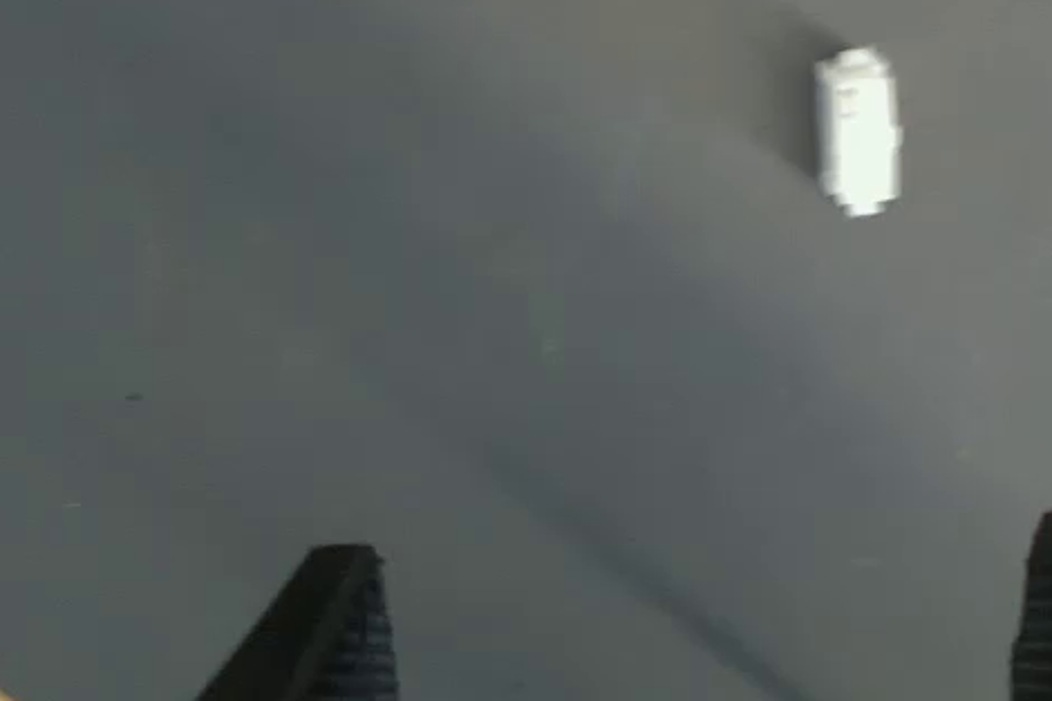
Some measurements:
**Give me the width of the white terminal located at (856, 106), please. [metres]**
0.016 metres wide.

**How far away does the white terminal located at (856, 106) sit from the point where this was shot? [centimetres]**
Estimated at 25.8 centimetres.

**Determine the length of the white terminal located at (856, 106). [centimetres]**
That's around 3.3 centimetres.

